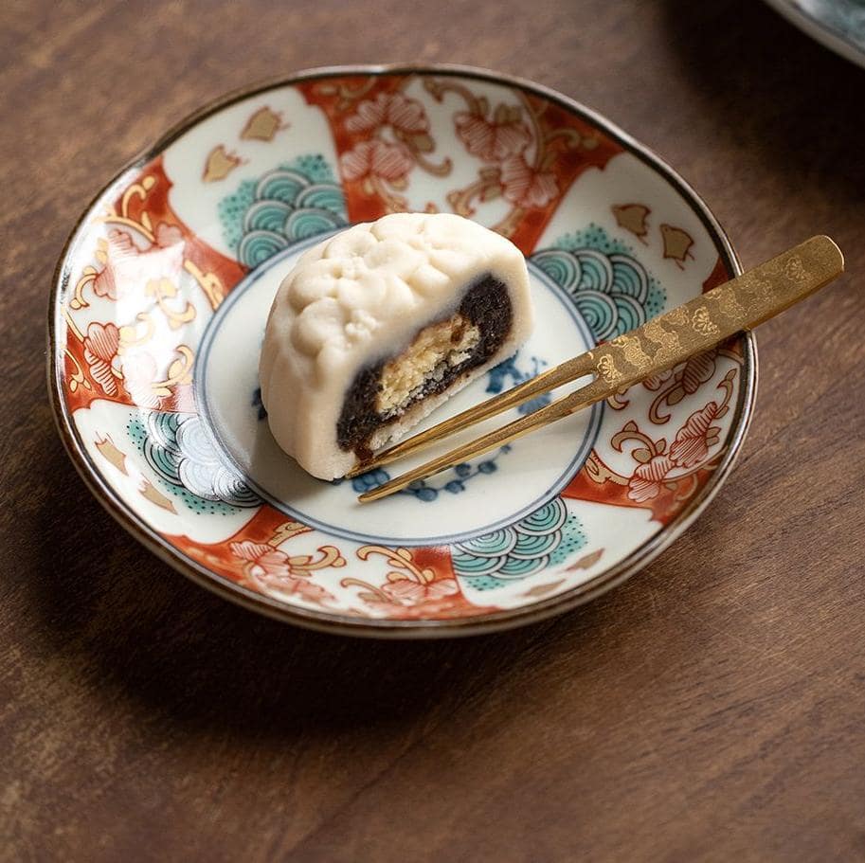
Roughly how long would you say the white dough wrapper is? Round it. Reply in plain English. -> Maybe 6 centimetres.
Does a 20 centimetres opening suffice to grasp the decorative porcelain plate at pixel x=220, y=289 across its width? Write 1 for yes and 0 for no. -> 1
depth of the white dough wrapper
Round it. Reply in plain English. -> 33 centimetres or so.
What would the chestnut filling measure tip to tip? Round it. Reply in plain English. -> It measures roughly 5 centimetres.
